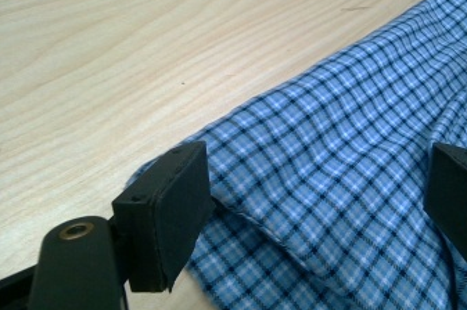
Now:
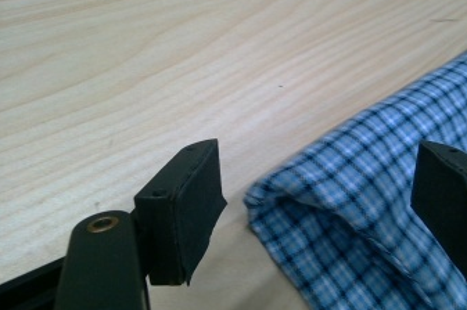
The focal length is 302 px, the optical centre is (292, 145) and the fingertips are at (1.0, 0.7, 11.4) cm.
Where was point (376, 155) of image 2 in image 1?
[253, 138]
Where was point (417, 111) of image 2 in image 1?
[303, 93]
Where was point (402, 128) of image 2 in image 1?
[287, 110]
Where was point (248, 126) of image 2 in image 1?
[147, 123]
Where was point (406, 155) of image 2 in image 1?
[289, 135]
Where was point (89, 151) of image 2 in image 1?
out of view
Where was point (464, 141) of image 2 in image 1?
[354, 118]
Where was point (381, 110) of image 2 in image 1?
[268, 95]
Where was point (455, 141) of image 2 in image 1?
[343, 118]
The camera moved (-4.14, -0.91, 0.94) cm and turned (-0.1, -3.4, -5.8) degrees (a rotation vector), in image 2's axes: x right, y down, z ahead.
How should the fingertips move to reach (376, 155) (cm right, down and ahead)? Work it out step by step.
Same point in image 1: (253, 138)
Lens distortion: small
Without the rotation = (253, 138) rotated by (0.1, 3.4, 5.8) degrees = (272, 135)
Parallax in x = 272 - 376 = -104 px
Pixels from centre = 272 - 292 = -20 px
Depth = (focal length * move right - pixels from centre * move ahead) / parallax = (302 * (-4.14) - (-20) * 0.94) / (-104) = (-1250.28 - (-18.8)) / (-104) = -1231.48 / (-104) = 11.8 cm
Right of the camera = (x - centre x) * depth / focal length = (376 - 292) * 11.8 / 302 = 3.3 cm
Down from the camera = (y - centre y) * depth / focal length = (155 - 145) * 11.8 / 302 = 0.4 cm
Offset = (right, down, depth) - fingertips = (3.3, 0.4, 11.8) - (1.0, 0.7, 11.4) = (2.3, -0.3, 0.4) cm
Would the fingertips close on that exact spot? maybe
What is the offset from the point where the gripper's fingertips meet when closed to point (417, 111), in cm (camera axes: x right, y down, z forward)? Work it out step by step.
Same point in image 1: (303, 93)
Lens distortion: small
Without the rotation = (303, 93) rotated by (0.1, 3.4, 5.8) degrees = (326, 95)
Parallax in x = 326 - 417 = -91 px
Pixels from centre = 326 - 292 = 34 px
Depth = (focal length * move right - pixels from centre * move ahead) / parallax = (302 * (-4.14) - 34 * 0.94) / (-91) = (-1250.28 - 31.96) / (-91) = -1282.24 / (-91) = 14.1 cm
Right of the camera = (x - centre x) * depth / focal length = (417 - 292) * 14.1 / 302 = 5.8 cm
Down from the camera = (y - centre y) * depth / focal length = (111 - 145) * 14.1 / 302 = -1.6 cm
Offset = (right, down, depth) - fingertips = (5.8, -1.6, 14.1) - (1.0, 0.7, 11.4) = (4.8, -2.3, 2.7) cm
Would the fingertips close on that exact spot? no
